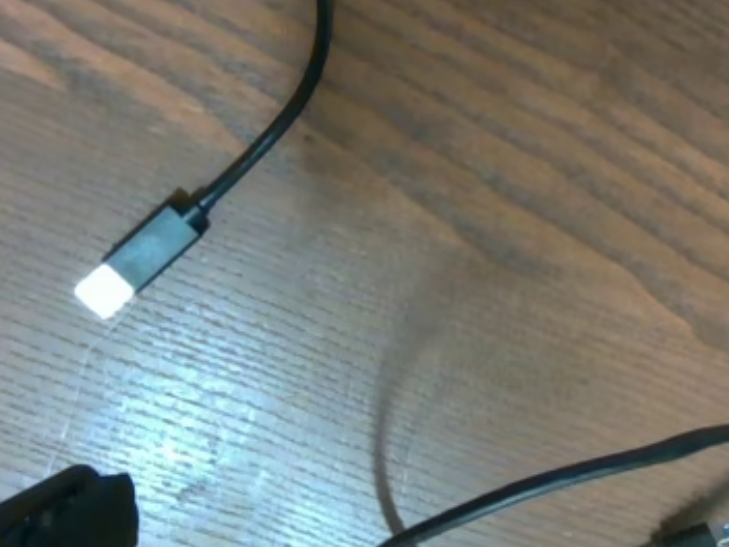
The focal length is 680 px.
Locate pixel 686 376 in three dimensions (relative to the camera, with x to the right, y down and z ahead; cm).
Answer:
(11.6, 3.7, 22.9)

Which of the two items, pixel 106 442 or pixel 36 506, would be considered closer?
pixel 36 506

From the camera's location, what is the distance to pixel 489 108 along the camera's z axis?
21.4cm

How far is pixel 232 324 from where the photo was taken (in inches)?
8.77

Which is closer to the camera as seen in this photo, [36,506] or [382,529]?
[36,506]

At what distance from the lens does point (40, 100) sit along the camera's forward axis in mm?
211

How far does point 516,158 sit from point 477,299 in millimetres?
48

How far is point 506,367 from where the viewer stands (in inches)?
8.95

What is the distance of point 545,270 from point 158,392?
13.3 centimetres

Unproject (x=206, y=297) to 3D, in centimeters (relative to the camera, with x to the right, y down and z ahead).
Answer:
(-4.9, 0.8, 22.1)

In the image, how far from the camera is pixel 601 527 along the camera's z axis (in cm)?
23.7

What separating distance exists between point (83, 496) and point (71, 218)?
14.1 centimetres

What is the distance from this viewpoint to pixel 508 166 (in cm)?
21.7

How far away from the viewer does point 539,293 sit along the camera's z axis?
224mm

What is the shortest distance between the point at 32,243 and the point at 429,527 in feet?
0.520

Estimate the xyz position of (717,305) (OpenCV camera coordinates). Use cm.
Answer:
(12.6, 1.1, 22.6)

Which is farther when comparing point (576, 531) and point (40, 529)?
point (576, 531)

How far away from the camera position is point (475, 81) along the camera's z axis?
21.3 centimetres

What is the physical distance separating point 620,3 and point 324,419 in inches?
6.63

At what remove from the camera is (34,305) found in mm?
220

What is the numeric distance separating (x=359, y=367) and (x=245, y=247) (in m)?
0.054
